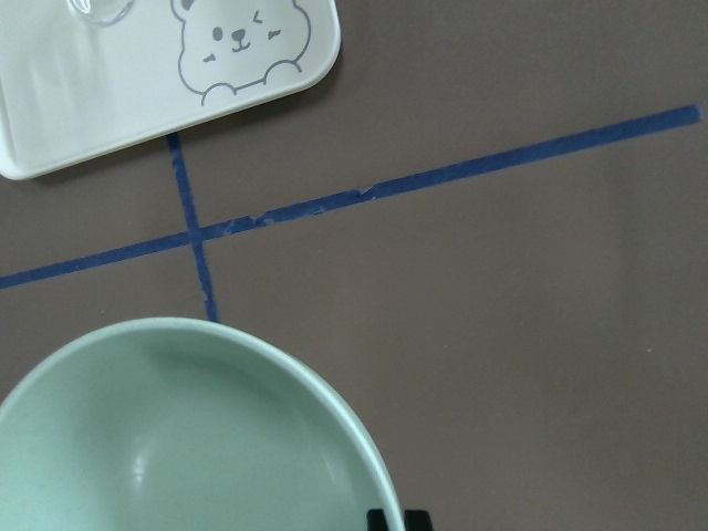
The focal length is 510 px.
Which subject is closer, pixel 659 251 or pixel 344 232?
pixel 659 251

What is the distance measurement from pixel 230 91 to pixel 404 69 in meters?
0.122

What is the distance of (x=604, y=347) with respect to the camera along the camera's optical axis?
0.299m

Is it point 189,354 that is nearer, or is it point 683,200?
point 189,354

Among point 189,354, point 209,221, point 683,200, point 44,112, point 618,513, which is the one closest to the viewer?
point 189,354

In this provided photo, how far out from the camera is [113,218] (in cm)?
39.8

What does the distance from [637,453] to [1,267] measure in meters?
0.502

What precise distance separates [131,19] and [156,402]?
0.311 metres

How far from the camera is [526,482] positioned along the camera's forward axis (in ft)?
1.044

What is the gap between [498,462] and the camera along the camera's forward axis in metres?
0.323

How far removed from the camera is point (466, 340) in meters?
0.323

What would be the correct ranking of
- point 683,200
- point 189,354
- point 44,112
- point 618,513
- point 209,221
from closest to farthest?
point 189,354, point 683,200, point 618,513, point 209,221, point 44,112

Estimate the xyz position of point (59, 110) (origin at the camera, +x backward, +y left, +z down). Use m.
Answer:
(-0.403, 0.234, -0.122)

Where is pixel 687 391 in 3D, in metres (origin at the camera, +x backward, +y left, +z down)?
(-0.287, -0.187, 0.072)

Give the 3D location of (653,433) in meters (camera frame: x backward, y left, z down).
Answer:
(-0.294, -0.172, 0.098)

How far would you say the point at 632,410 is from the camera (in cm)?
29.7

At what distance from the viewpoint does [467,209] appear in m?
0.316

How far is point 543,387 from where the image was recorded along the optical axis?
0.311 m

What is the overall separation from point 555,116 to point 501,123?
0.030 meters

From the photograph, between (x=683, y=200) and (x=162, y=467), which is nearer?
(x=162, y=467)

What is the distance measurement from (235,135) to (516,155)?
19.0 cm

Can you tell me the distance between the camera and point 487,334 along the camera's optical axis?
31.9cm

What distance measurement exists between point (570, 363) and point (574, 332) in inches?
0.75
